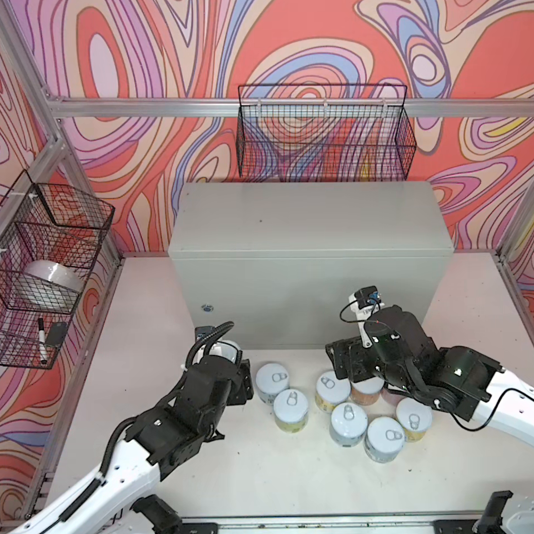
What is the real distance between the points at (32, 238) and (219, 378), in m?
0.489
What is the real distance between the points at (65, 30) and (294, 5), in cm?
45.7
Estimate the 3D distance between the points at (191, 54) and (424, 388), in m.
0.807
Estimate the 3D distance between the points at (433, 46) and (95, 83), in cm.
73.4
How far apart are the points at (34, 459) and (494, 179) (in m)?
1.313
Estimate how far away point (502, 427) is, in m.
0.490
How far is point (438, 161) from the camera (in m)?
1.056
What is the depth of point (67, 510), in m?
0.452
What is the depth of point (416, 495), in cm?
82.3
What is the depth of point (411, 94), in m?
0.939
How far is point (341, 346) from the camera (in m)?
0.659
